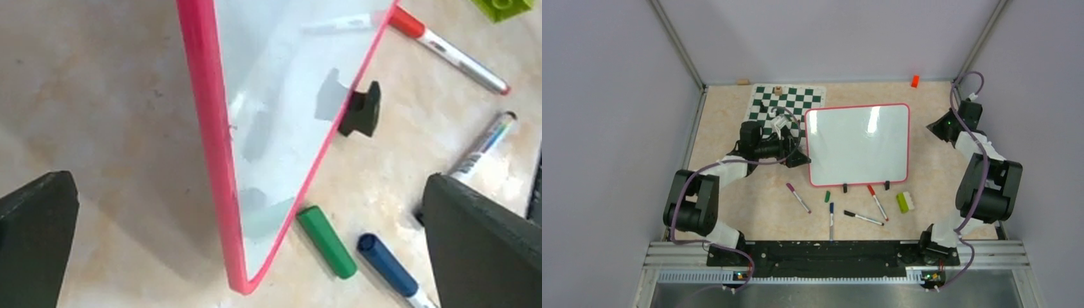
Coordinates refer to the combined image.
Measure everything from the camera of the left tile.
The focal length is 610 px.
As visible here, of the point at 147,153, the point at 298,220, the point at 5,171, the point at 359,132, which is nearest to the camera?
the point at 5,171

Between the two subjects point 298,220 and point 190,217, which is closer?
point 190,217

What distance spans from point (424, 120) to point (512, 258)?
0.297 metres

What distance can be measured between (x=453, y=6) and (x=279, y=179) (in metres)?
0.278

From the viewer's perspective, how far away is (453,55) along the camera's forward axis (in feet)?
1.358

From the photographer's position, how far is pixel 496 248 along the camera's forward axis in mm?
108

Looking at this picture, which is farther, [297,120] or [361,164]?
[361,164]

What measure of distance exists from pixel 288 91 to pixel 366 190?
0.510 feet

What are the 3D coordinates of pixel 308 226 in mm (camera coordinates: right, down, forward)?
(18, 35, 302)

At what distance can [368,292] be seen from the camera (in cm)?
32.7

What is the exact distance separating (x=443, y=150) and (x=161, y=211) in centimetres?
21.2

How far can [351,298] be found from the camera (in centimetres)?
31.9

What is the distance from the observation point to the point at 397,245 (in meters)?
0.350

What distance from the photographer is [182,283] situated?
25.8cm

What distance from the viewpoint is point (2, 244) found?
10.2 cm

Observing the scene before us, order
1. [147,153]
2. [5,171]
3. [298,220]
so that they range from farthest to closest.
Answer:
[298,220] → [147,153] → [5,171]

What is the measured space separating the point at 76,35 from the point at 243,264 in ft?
0.384

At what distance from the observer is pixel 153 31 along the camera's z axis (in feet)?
0.890

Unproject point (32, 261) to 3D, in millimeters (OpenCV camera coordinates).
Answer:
(-47, 21, 119)

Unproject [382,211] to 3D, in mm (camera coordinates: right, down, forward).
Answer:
(62, 32, 347)

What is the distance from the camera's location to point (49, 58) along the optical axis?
0.779ft

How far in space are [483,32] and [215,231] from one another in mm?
294

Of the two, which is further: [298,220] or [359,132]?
[359,132]
